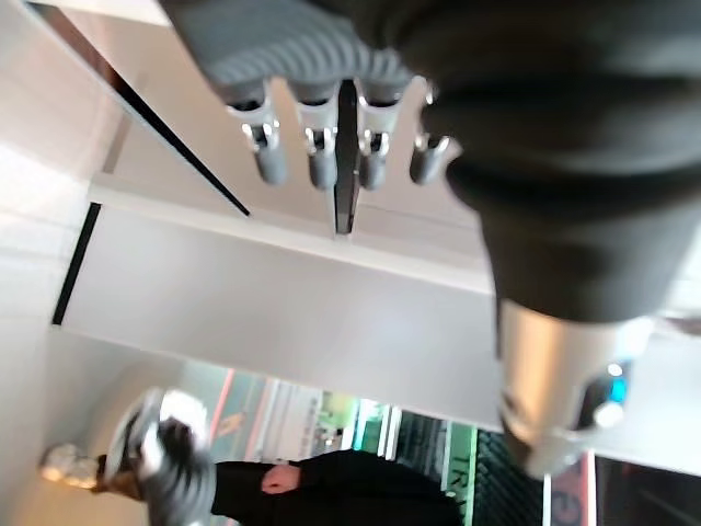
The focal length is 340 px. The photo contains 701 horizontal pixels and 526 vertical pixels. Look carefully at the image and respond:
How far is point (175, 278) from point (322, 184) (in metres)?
0.95

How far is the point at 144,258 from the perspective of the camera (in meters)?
1.01

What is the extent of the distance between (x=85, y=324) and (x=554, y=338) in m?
1.24

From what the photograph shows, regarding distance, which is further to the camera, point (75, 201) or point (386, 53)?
point (75, 201)

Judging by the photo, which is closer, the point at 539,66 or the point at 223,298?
the point at 539,66

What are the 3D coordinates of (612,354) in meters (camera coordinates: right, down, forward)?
(0.054, 0.015, 0.073)

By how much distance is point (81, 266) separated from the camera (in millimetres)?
1022

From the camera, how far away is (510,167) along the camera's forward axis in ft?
0.20

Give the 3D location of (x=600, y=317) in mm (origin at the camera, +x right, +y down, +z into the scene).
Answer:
(47, 7, 68)

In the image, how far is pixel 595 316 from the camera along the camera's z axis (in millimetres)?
68

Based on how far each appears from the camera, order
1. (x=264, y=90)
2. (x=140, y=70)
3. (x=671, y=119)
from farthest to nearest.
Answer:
(x=140, y=70)
(x=264, y=90)
(x=671, y=119)

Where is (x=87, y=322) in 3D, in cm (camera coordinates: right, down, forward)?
(-77.9, 11.5, 99.8)

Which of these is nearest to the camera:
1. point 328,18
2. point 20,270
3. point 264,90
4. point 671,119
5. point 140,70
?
point 671,119

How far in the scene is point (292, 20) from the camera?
0.230 feet

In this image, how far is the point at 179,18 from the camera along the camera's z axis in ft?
0.24

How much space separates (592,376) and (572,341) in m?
0.01

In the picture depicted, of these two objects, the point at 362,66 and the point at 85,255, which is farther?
the point at 85,255

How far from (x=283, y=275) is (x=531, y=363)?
36.66 inches

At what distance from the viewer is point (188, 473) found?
0.31 metres

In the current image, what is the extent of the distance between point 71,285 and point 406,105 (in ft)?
3.68

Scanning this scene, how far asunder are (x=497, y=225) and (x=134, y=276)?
3.780 ft

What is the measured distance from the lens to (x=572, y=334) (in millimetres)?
72

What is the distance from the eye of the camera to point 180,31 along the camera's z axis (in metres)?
0.07
